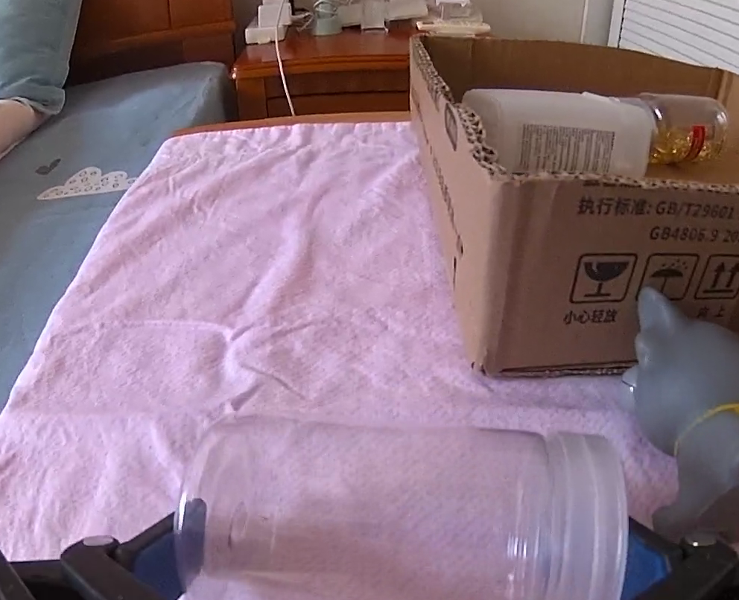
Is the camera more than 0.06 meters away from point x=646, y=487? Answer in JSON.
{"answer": true}

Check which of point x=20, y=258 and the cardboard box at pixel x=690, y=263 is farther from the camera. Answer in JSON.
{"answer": "point x=20, y=258"}

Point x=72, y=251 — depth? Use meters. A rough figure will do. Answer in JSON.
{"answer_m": 0.44}

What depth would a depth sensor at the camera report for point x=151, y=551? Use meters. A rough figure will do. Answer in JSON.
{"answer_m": 0.10}

